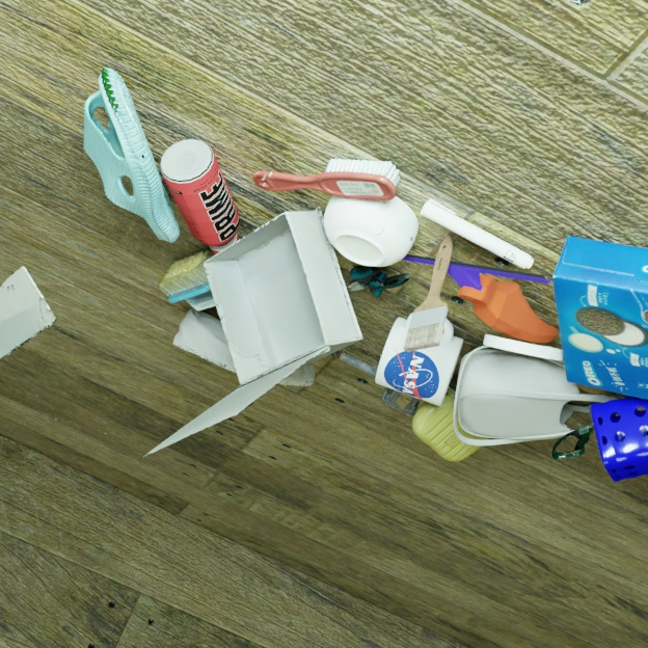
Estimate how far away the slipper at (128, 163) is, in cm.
106.6
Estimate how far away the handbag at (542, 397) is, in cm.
122.2
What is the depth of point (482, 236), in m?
0.996
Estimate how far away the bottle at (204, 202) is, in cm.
111.5
